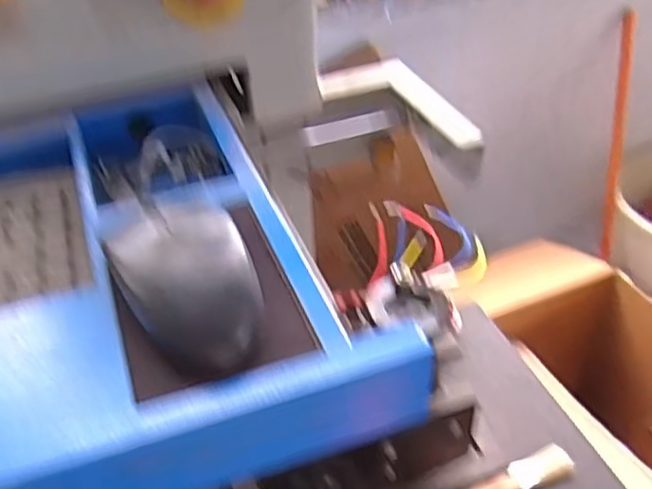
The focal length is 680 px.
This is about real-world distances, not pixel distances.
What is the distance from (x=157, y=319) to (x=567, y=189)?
1355 mm

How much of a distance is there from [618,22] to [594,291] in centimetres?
54.3

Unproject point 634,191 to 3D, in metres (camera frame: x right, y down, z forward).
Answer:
(0.743, -0.123, 1.690)

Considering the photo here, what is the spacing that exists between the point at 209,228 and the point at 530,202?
128.8cm

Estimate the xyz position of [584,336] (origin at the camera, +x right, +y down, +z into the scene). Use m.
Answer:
(0.486, 0.176, 1.293)

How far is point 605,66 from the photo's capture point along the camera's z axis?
4.698 feet

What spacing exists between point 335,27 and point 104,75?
886mm

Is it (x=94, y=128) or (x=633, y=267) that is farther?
(x=633, y=267)

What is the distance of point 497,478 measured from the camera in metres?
0.63

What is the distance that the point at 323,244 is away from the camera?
151.7cm

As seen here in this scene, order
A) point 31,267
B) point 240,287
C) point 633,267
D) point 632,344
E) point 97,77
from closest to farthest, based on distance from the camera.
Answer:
1. point 240,287
2. point 31,267
3. point 97,77
4. point 632,344
5. point 633,267

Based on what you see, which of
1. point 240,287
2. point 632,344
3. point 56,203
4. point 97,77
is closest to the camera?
point 240,287

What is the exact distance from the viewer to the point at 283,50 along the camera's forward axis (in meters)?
0.51

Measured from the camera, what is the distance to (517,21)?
1.38 m

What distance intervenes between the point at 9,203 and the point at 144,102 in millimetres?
125

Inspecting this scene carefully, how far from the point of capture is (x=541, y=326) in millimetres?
1316

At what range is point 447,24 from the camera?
132.7 cm

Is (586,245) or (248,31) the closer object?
(248,31)

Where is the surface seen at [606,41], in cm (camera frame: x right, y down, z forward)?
(56.3, -40.4, 143.2)

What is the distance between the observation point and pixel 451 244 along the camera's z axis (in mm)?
848

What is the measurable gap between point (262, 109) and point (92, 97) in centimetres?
12.6

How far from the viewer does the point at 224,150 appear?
42.0 centimetres

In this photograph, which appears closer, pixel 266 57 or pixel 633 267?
pixel 266 57
